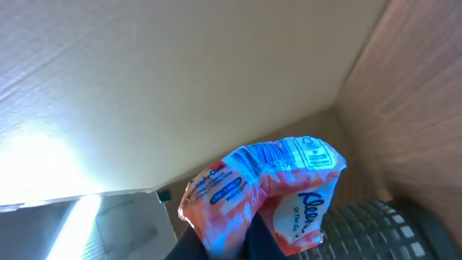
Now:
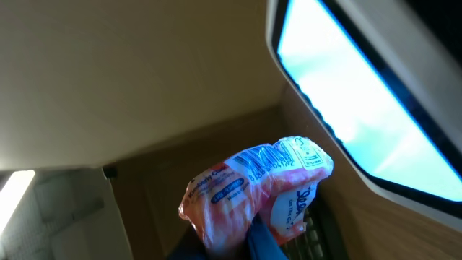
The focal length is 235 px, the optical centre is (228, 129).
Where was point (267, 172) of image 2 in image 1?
moved
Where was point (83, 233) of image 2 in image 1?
out of view
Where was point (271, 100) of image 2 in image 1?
[327, 102]
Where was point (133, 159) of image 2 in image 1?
[185, 180]
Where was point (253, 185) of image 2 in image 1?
moved
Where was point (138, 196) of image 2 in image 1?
hidden
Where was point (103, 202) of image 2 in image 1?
[157, 231]
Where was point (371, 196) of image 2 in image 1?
out of view
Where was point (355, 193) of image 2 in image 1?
out of view
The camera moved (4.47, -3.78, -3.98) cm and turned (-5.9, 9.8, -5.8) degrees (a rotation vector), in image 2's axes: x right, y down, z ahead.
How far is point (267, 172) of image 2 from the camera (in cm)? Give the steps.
Match in image 1: it moved, so can't triangulate
Depth by eye ≈ 8.6 cm
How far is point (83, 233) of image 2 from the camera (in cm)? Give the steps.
Match in image 1: out of view, so can't triangulate
Depth by eye ≈ 215.0 cm
